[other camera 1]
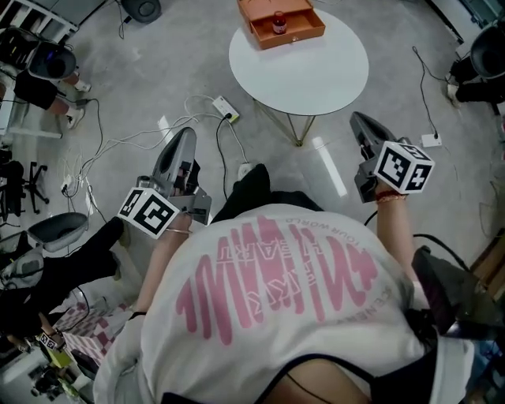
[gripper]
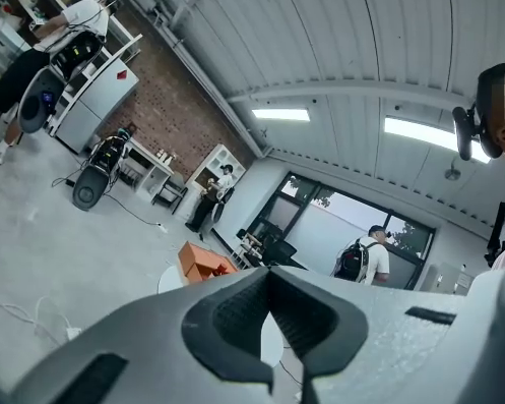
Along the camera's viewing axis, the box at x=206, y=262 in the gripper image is 0.6 metres out.
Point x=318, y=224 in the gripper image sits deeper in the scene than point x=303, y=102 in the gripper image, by 1.0 metres.
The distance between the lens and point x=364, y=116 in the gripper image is 1.6 metres.
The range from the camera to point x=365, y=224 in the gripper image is 2.6 metres.
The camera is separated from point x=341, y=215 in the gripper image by 2.9 metres.
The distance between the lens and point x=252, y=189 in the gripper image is 4.0 metres.
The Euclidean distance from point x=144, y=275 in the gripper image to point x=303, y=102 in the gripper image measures 3.0 metres.
